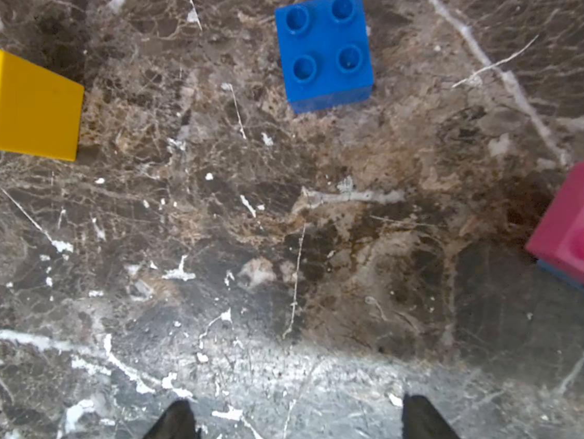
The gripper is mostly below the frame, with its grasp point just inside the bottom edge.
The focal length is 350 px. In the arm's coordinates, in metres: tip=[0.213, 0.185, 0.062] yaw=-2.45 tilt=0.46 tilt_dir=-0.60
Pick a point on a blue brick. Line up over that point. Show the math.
Blue brick: at (326, 65)
Going straight down, the gripper lands at: (318, 343)
Offset right in the image ≈ 0.004 m
Offset up in the image ≈ 0.101 m
Image right, in the arm's axes = (cos(yaw), sin(yaw)) = (cos(-2.45), sin(-2.45)) = (-0.770, -0.638)
Image up, in the arm's axes = (-sin(yaw), cos(yaw)) = (0.638, -0.770)
Move = offset right · image right + offset up · image up = 0.004 · (-0.770, -0.638) + 0.101 · (0.638, -0.770) = (0.061, -0.080) m
Target = tip + move = (0.213, 0.185) + (0.061, -0.080) = (0.274, 0.105) m
Distance to move = √(0.061² + (-0.080)²) = 0.101 m
Lined up already (within 0.02 m)? 0.101 ≥ 0.02, so no
